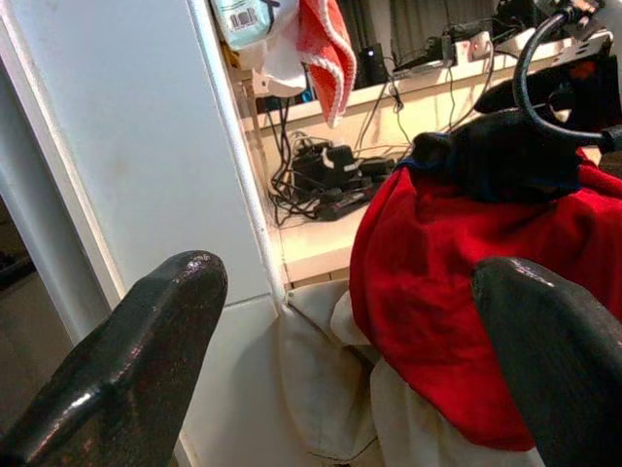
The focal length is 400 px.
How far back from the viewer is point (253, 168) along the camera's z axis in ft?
1.252

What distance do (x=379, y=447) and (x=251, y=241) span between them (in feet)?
0.702

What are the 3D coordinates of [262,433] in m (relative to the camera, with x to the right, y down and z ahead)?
(-0.055, 0.216, 0.427)

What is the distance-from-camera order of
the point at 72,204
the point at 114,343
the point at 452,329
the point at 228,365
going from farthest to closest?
the point at 228,365 > the point at 72,204 > the point at 452,329 > the point at 114,343

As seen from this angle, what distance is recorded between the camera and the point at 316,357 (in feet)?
1.209

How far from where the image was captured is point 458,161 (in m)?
0.334

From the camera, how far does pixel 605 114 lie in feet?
0.802

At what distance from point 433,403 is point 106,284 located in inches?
11.39

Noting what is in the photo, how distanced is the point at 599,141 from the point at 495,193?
0.076 m

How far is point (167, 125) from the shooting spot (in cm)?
32.8

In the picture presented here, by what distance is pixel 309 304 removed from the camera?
1.173 ft

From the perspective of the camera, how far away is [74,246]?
1.132 feet

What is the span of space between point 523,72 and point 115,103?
0.299 m

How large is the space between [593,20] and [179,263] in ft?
0.926

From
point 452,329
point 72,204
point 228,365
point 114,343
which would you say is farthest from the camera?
point 228,365

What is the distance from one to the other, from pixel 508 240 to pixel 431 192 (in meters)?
0.076

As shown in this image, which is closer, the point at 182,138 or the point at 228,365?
the point at 182,138

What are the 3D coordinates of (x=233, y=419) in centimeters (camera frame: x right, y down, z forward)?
(-8.5, 19.7, 41.8)

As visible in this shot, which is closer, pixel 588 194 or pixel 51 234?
pixel 588 194

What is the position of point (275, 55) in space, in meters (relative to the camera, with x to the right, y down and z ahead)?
(-0.041, -0.188, 0.419)

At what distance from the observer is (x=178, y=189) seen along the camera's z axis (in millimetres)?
343

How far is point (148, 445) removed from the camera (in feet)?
0.216

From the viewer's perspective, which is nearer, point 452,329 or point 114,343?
point 114,343
